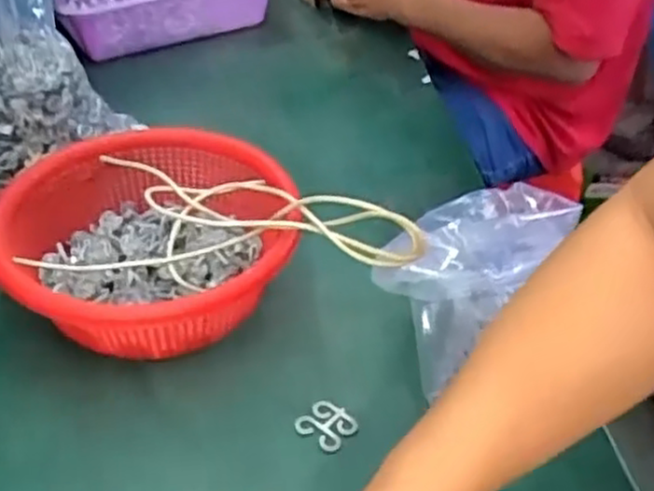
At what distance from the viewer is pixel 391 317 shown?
0.57m

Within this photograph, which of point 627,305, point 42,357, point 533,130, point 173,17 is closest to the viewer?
point 627,305

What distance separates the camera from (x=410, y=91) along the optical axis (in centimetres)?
86.1

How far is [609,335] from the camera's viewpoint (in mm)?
337

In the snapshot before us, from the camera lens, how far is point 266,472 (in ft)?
1.62

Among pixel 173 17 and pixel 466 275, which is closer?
pixel 466 275

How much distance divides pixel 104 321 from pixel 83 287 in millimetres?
86

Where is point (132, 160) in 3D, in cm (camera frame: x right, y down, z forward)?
(-16.7, -7.3, 63.5)

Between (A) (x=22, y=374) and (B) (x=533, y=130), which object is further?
(B) (x=533, y=130)

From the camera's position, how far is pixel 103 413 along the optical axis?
0.51 m

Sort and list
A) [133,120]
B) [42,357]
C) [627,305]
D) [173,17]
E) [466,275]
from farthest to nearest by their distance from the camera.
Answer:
1. [173,17]
2. [133,120]
3. [42,357]
4. [466,275]
5. [627,305]

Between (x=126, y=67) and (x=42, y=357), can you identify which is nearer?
(x=42, y=357)

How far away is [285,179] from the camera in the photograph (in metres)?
0.62

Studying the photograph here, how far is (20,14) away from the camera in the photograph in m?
0.70

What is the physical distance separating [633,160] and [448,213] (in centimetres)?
125.4

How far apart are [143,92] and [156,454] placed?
18.11 inches

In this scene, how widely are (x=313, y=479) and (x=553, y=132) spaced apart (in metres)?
0.70

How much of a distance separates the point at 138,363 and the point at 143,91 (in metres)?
0.38

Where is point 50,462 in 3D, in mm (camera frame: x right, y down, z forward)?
(-181, 142, 487)

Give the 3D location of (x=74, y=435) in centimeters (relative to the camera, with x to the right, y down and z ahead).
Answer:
(-17.0, 12.8, 50.1)

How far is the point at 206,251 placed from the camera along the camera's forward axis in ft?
1.92

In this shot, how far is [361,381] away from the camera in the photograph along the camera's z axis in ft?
1.78

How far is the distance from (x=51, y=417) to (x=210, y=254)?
16.7 cm
